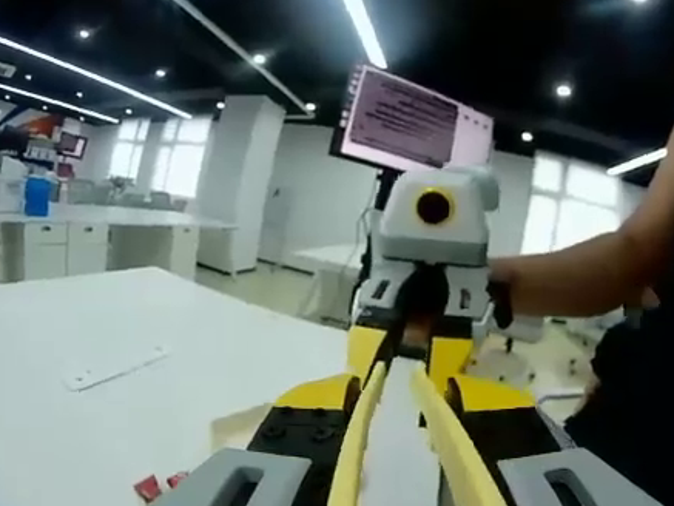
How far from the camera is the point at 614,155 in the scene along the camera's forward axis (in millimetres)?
3454

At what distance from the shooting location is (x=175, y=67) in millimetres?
3810

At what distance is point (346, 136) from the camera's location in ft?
3.138

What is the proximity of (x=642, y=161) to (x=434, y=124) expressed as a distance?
4.158m

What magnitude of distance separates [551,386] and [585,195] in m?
3.494

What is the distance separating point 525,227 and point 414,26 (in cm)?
329.5

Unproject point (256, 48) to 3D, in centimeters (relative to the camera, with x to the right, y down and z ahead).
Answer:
(-107.4, -238.3, 327.0)

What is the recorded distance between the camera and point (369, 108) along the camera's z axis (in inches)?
37.99

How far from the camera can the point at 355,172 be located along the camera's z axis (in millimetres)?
4976

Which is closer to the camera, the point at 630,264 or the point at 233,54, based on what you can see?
the point at 630,264

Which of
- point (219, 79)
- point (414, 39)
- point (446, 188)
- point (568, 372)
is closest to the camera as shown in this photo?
point (446, 188)

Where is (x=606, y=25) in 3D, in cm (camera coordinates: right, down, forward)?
(208.3, -188.1, 144.9)

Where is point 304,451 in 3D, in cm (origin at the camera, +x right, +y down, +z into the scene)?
(-1.0, 4.8, 6.9)

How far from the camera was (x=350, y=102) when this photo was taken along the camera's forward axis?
949mm

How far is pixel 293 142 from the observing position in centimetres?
522.3

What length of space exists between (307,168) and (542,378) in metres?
4.407

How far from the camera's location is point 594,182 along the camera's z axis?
3.902 m

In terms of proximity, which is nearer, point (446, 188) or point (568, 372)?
point (446, 188)

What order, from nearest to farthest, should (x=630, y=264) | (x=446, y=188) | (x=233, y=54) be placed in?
(x=446, y=188), (x=630, y=264), (x=233, y=54)

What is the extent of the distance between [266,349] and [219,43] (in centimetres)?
390.0

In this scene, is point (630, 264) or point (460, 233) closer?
point (460, 233)

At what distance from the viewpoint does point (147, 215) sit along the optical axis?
10.321 ft

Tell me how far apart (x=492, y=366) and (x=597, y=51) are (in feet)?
10.263
